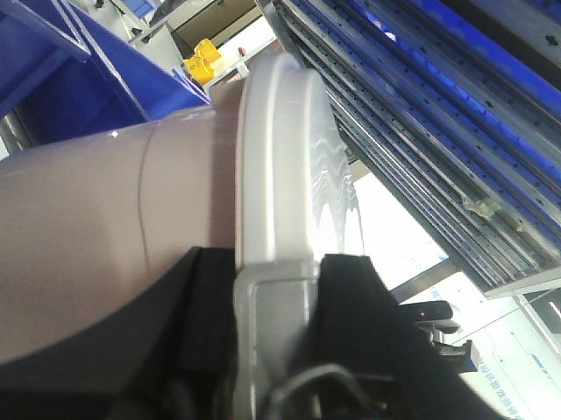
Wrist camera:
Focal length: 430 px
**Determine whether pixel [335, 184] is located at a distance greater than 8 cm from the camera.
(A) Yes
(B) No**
A

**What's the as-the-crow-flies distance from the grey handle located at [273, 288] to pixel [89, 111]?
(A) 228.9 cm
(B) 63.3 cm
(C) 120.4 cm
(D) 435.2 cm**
B

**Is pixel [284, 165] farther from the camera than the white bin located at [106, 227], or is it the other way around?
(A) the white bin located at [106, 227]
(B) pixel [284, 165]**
A

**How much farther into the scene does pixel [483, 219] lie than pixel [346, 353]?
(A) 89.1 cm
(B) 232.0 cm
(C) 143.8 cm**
A

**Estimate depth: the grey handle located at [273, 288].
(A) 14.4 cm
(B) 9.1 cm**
B

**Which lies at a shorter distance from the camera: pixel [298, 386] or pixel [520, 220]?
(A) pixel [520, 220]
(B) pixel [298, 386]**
B

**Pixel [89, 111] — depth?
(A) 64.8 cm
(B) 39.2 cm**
A

